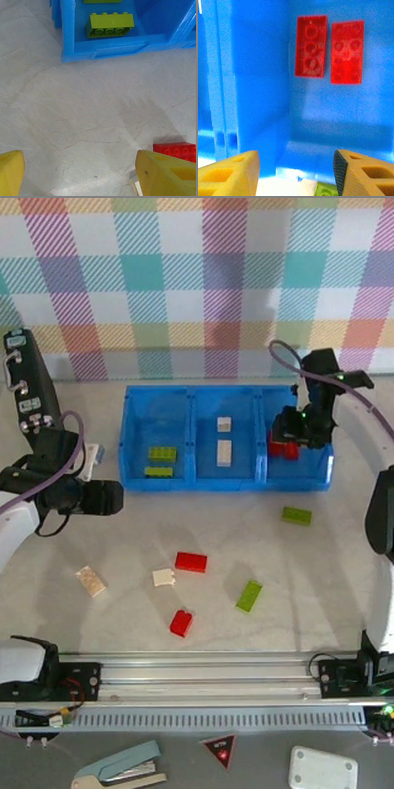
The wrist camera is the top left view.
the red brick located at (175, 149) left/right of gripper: right
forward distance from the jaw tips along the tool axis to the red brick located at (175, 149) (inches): 4.5
